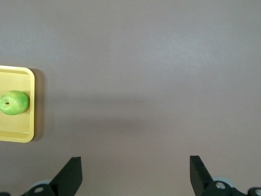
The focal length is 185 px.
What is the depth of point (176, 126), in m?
0.649
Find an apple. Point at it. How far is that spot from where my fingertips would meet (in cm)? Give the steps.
Where the fingertips would meet: at (135, 159), depth ≈ 16.4 cm
Apple: at (13, 102), depth ≈ 58.2 cm
Forward = object depth − fingertip depth = 58.2 − 16.4 = 41.8 cm
Right of the fingertips ≈ -42.0 cm
Down from the fingertips ≈ -2.8 cm
Distance = √(forward² + right² + down²) = √(41.8² + (-42.0)² + (-2.8)²) = 59.3 cm
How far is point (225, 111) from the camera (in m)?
0.637
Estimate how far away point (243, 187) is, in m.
0.669
